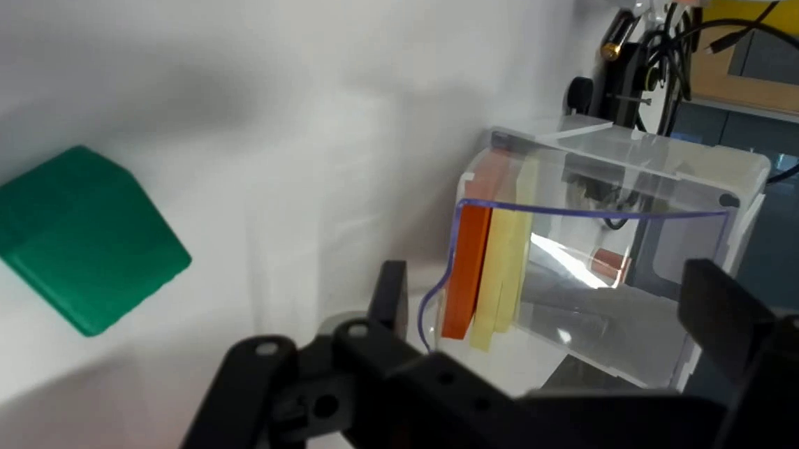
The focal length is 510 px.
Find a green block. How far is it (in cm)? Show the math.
Pixel: (91, 247)
Edges: (31, 170), (135, 307)
Apparent span = √((135 − 31)² + (307 − 170)²) = 172 px
Physical span ≈ 4.2 cm
Distance = focal length × physical span / apparent span = 510 × 4.2 / 172 = 12.5 cm
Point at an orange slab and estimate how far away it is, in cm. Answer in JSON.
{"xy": [469, 267], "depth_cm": 23.5}
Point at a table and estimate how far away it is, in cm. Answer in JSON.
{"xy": [294, 92], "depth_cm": 18.4}
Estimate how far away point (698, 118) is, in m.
3.191
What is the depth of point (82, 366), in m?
0.155
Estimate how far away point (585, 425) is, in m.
0.087
